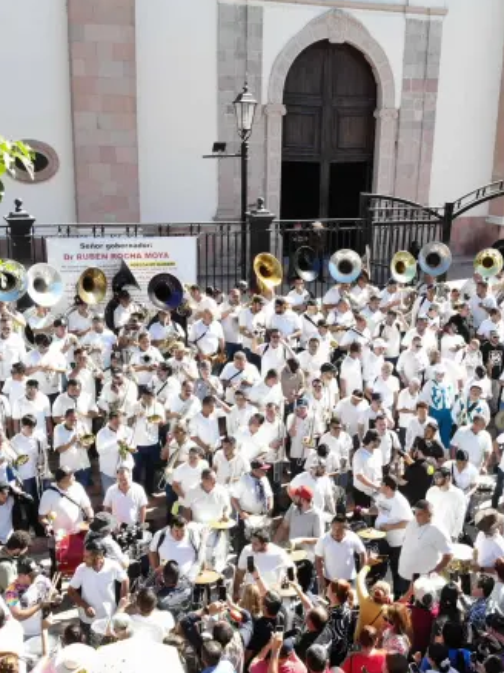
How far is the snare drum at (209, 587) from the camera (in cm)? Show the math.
Opposite edges: (207, 568), (207, 606)
Physical size ≈ 32.2 cm
Size in the image = 606 − 568 = 38 px
Focal length ≈ 1020 px
Distance = focal length × physical size ÷ size in the image = 1020 × 32.2 ÷ 38 = 864.3 cm
